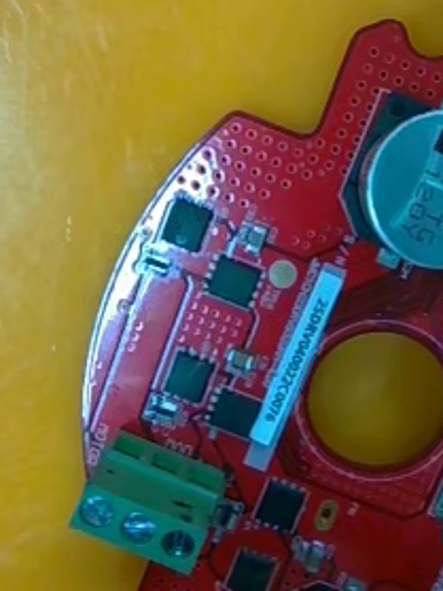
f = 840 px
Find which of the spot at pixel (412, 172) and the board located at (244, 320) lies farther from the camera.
board located at (244, 320)

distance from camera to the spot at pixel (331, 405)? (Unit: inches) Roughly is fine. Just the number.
4

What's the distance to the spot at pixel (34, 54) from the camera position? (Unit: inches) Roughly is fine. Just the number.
4

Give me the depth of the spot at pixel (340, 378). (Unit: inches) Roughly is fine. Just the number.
4

